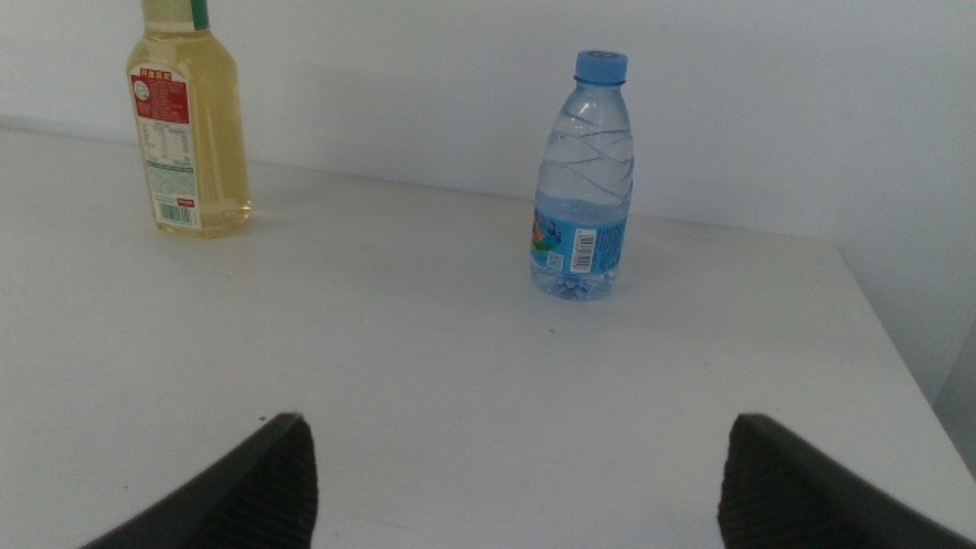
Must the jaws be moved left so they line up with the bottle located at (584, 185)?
no
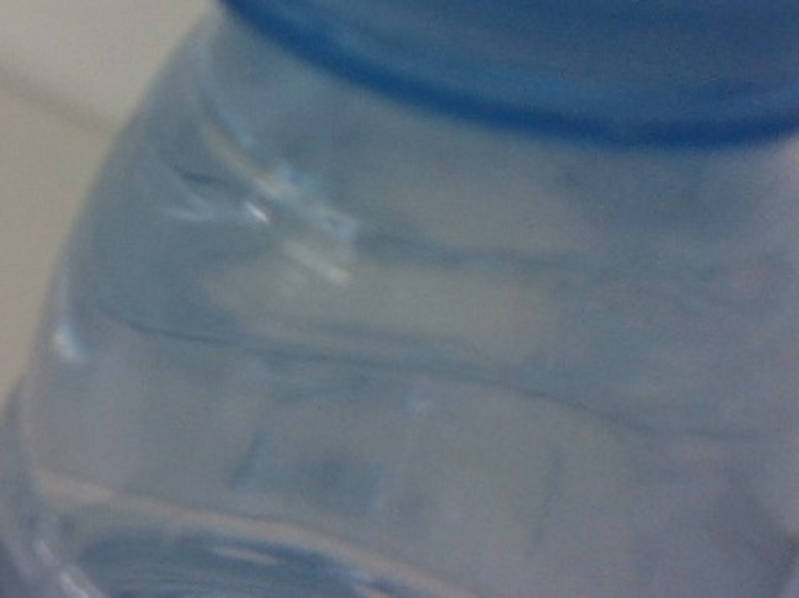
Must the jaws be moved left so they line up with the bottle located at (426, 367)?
no
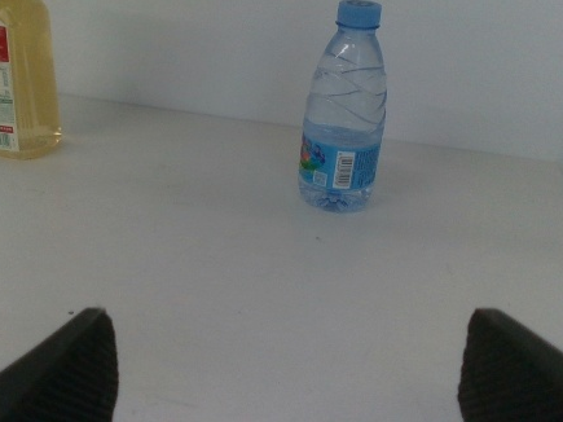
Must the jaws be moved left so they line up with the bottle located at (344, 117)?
no
